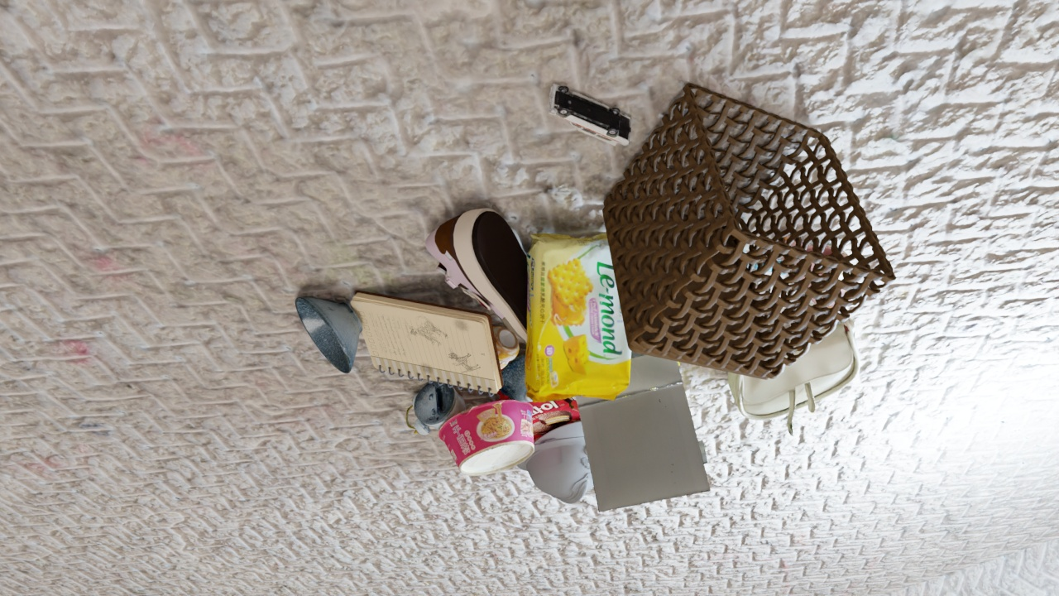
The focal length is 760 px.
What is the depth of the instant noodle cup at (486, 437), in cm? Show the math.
Opposite edges: (439, 437), (534, 437)
Actual span across the view: about 16.9 cm
Apparent span = 534 - 439 = 95 px
Distance = focal length * actual span / apparent span = 760 * 16.9 / 95 = 135.2 cm
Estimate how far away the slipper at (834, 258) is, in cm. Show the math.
Opposite edges: (793, 233), (837, 320)
Actual span across the view: about 14.5 cm
Apparent span = sqrt((837 - 793)^2 + (320 - 233)^2) = 97 px
Distance = focal length * actual span / apparent span = 760 * 14.5 / 97 = 113.6 cm
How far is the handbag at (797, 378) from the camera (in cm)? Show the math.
Opposite edges: (741, 412), (857, 359)
Actual span across the view: about 22.3 cm
Apparent span = sqrt((857 - 741)^2 + (412 - 359)^2) = 128 px
Distance = focal length * actual span / apparent span = 760 * 22.3 / 128 = 132.4 cm
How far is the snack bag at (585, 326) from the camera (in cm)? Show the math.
Opposite edges: (581, 236), (580, 396)
Actual span across the view: about 22.5 cm
Apparent span = sqrt((581 - 580)^2 + (396 - 236)^2) = 160 px
Distance = focal length * actual span / apparent span = 760 * 22.5 / 160 = 106.9 cm
